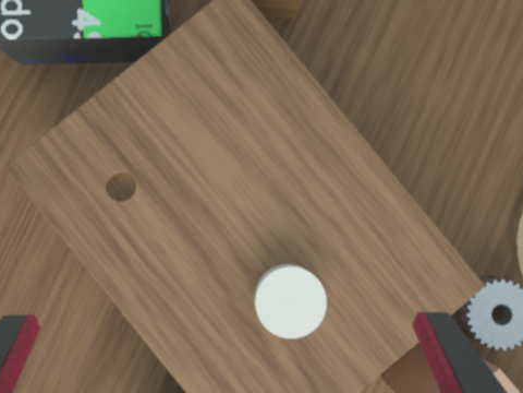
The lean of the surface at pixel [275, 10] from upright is 0 degrees.
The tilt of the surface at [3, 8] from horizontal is 0 degrees.
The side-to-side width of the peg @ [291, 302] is 2.7cm.
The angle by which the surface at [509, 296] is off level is 0 degrees.
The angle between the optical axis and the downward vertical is 5 degrees.
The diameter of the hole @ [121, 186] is 1.2cm.
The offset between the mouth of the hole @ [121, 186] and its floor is 0.4cm.
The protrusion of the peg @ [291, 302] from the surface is 0.8cm.
